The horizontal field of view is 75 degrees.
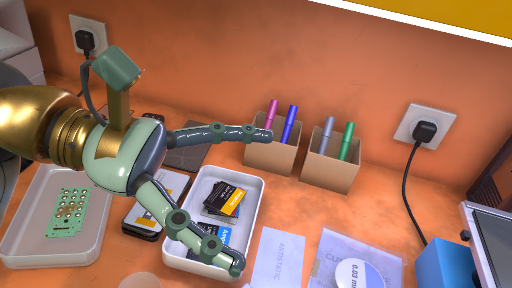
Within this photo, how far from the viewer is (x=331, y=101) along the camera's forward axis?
2.151 feet

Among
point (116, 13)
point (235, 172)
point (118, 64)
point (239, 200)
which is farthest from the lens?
point (116, 13)

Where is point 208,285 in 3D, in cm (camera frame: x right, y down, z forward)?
(-6.4, 19.2, 45.1)

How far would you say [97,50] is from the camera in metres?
0.722

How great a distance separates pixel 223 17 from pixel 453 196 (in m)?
0.574

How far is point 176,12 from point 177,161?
0.931 ft

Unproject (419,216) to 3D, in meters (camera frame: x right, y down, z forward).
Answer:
(0.301, 0.134, 0.613)

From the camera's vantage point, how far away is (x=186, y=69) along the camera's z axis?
0.701 metres

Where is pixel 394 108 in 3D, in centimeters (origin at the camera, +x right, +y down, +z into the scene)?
(26.2, -6.7, 63.0)

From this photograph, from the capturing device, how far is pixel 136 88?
76.5 centimetres

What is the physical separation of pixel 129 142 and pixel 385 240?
1.625ft

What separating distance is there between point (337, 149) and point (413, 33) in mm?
250

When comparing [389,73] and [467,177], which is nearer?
[389,73]

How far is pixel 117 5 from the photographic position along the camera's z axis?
0.658 metres

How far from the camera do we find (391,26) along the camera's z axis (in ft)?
1.805

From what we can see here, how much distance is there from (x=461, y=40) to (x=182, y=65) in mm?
511

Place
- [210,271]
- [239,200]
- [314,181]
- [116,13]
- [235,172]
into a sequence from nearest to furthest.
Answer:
[210,271], [239,200], [235,172], [314,181], [116,13]

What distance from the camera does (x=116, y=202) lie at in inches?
21.07

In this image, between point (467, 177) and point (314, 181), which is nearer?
point (314, 181)

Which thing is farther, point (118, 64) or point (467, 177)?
point (467, 177)

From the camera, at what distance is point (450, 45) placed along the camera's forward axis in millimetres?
543

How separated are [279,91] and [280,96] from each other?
0.037ft

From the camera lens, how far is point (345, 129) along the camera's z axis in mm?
642
